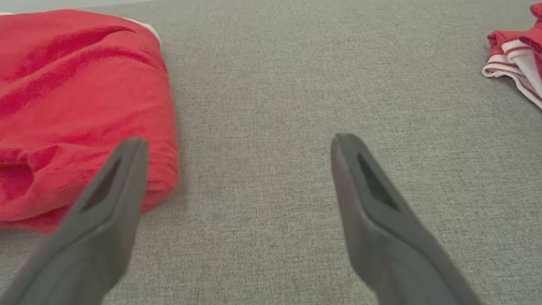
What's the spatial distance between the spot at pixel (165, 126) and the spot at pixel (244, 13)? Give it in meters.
About 0.214 m apart.
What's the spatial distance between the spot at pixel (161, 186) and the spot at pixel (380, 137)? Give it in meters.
About 0.132 m apart.
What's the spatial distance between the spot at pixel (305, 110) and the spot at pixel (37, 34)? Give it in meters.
About 0.171 m apart.
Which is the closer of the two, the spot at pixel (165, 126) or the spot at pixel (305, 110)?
The spot at pixel (165, 126) sits closer.
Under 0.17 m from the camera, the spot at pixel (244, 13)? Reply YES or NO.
NO
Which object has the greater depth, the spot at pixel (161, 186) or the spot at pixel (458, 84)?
The spot at pixel (458, 84).
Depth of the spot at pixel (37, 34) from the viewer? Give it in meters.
About 0.273 m from the camera.
